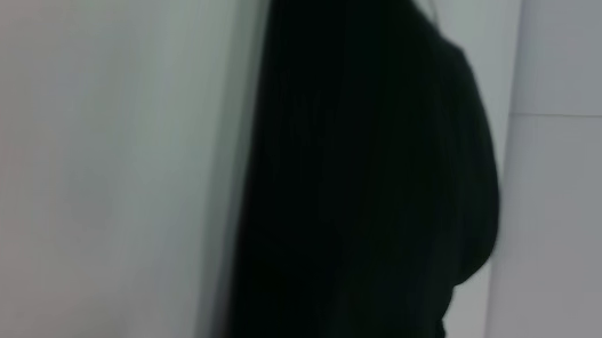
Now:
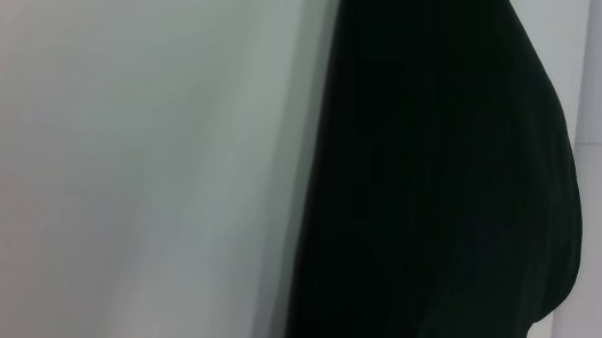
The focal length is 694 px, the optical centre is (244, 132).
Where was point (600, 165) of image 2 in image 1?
[531, 134]
